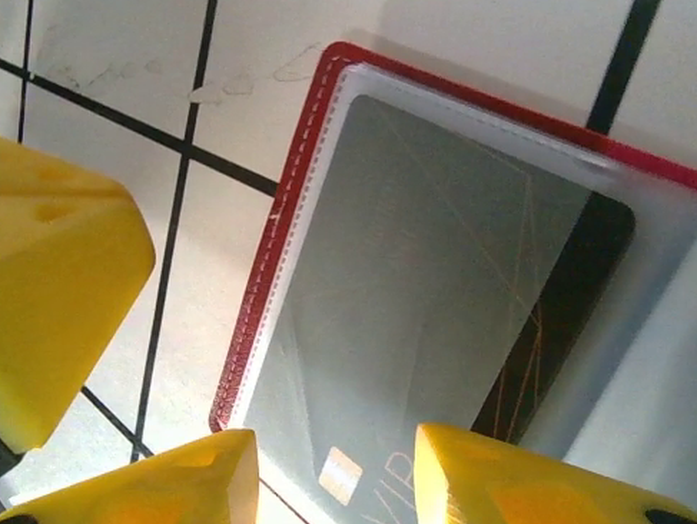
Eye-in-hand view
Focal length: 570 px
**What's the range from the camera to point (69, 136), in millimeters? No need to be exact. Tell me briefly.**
189 millimetres or so.

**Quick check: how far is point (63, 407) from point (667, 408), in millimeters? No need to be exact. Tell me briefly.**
91 millimetres

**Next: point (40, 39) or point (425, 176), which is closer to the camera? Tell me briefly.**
Point (425, 176), it seems.

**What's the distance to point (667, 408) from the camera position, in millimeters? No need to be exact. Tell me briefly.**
Somewhere near 85 millimetres.

